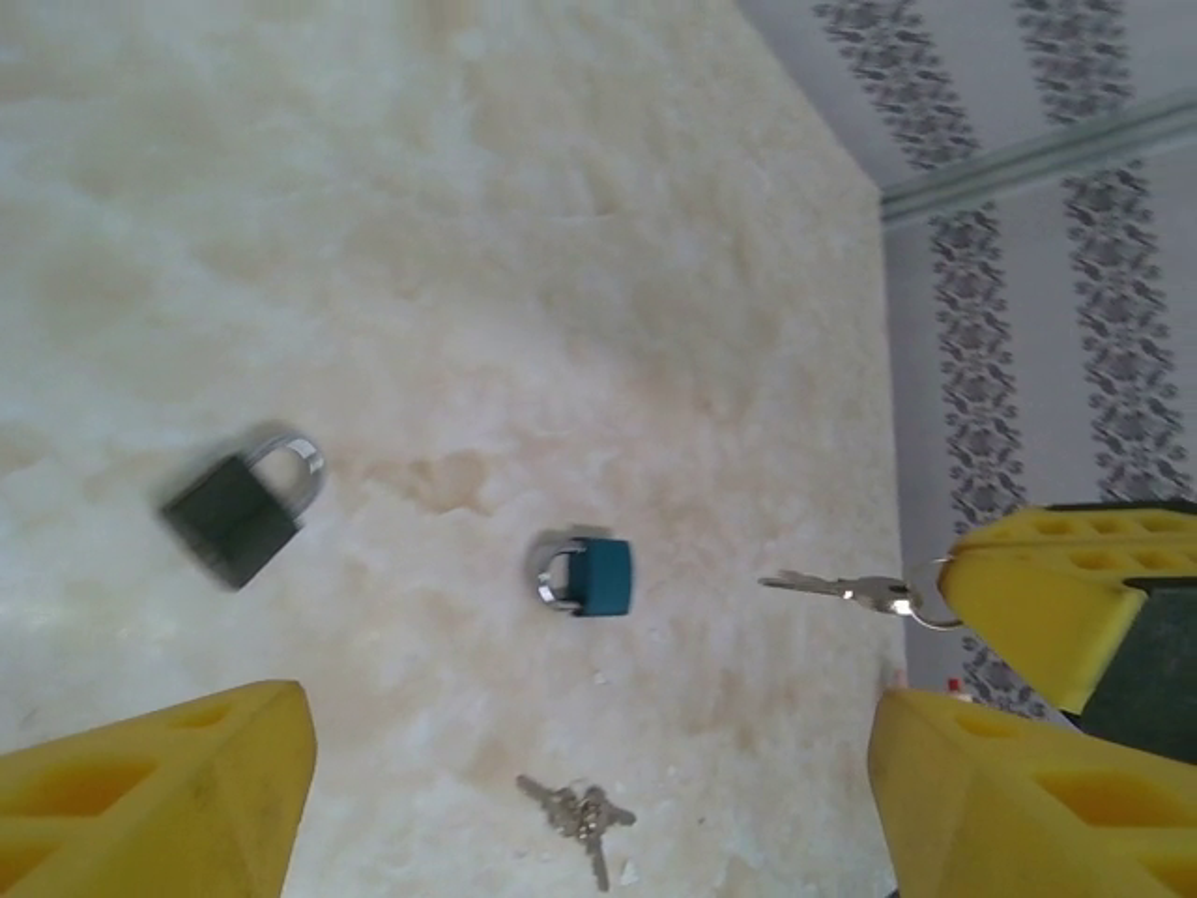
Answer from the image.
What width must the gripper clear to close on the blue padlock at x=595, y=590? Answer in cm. 3.6 cm wide.
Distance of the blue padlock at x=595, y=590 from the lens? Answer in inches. Close to 13.4 in.
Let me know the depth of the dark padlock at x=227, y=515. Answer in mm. That's 217 mm.
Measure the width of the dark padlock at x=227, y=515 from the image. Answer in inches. It's about 1.2 in across.
